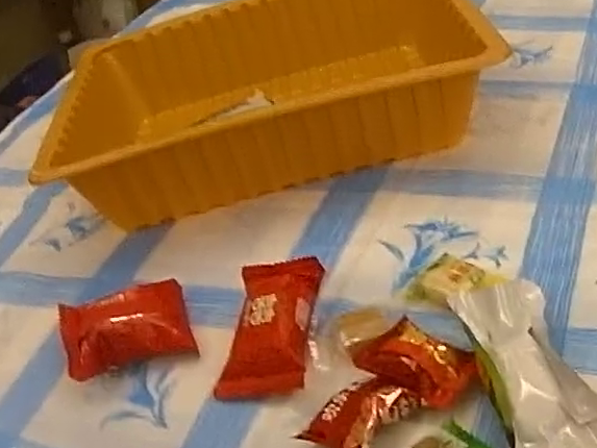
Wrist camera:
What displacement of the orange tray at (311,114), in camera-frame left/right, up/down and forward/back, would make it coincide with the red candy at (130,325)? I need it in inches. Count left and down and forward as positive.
[3.2, 4.5, -1.9]
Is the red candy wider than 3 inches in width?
Nope.
